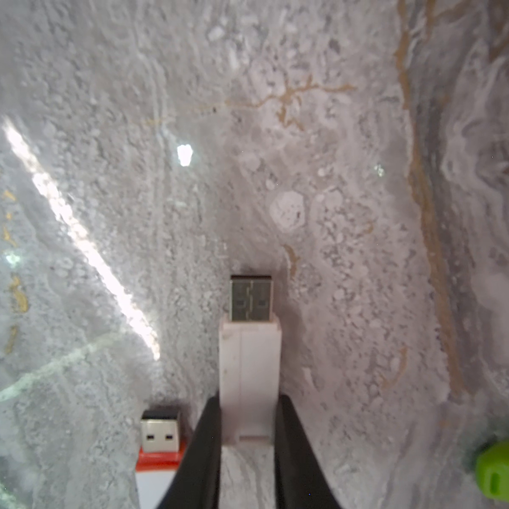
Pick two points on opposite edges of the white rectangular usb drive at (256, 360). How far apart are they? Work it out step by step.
Actual size: about 1.8 cm
Opposite edges: (219, 360), (280, 360)
Size in the image = 280 - 219 = 61 px
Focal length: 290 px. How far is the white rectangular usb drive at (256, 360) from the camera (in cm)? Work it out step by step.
Depth = focal length * actual size / size in the image = 290 * 1.8 / 61 = 8.6 cm
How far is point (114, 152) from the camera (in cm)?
7.5
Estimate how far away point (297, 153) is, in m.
0.08
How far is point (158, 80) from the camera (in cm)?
7.1
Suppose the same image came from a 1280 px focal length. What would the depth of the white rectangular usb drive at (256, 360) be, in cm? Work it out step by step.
Depth = focal length * actual size / size in the image = 1280 * 1.8 / 61 = 37.8 cm
